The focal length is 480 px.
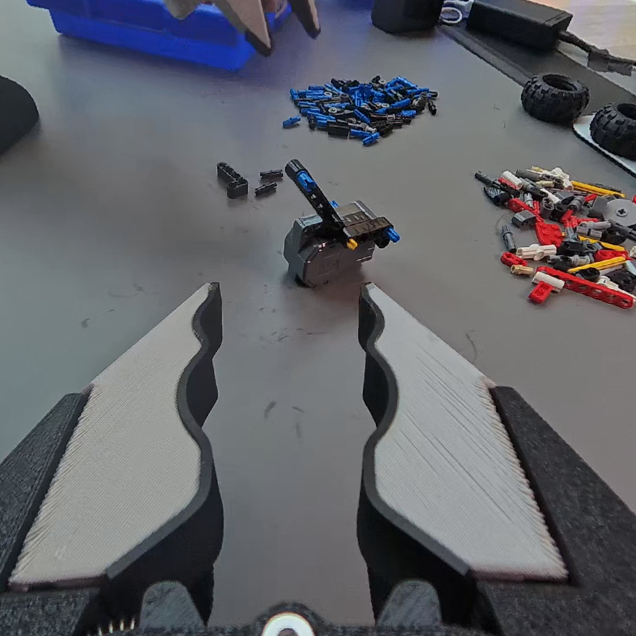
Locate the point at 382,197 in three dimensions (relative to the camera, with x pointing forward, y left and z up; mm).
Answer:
(338, -43, 83)

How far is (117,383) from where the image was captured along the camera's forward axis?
3.65 inches

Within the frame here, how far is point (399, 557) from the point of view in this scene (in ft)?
0.23

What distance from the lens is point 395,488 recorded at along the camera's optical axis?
74 mm

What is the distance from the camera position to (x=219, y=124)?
38.0 cm

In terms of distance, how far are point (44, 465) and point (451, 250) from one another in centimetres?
27.4

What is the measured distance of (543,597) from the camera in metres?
0.06

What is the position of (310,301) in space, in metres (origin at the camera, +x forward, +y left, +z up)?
(0.262, 0.005, 0.009)

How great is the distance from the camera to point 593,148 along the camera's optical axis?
42.6 centimetres

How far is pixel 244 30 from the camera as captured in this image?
246 millimetres

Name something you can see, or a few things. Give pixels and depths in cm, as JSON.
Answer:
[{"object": "grey assembly", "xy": [331, 245], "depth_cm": 24.8}]

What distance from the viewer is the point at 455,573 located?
6.3cm
